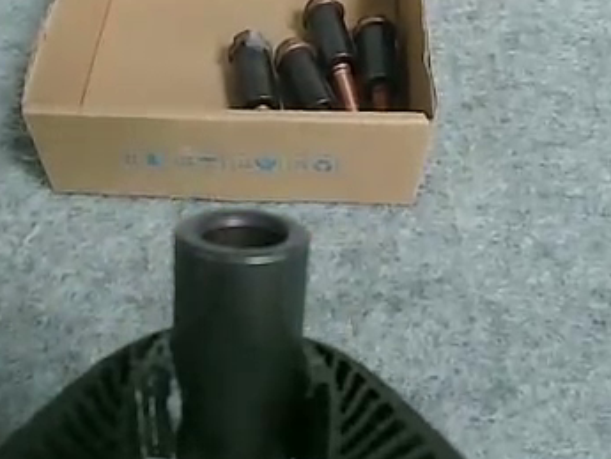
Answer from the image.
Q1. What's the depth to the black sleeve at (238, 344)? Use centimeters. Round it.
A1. Approximately 11 cm.

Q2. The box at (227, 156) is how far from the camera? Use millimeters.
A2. The depth is 307 mm.

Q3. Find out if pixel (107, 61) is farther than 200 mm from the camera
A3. yes

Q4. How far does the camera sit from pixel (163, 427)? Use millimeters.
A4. 110 mm or so.

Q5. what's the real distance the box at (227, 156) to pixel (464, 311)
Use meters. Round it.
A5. Estimated: 0.11 m.

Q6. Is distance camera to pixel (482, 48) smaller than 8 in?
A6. no

